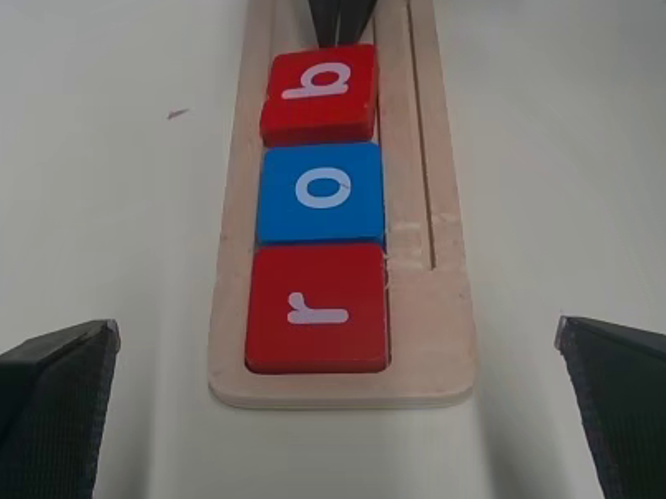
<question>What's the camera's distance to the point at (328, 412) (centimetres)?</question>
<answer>Approximately 13.6 cm.</answer>
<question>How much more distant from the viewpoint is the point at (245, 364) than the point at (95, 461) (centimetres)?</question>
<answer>Approximately 4.4 cm.</answer>
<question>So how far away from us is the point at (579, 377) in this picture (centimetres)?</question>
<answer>Approximately 10.0 cm.</answer>
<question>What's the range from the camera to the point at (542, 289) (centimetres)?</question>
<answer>Approximately 14.9 cm.</answer>
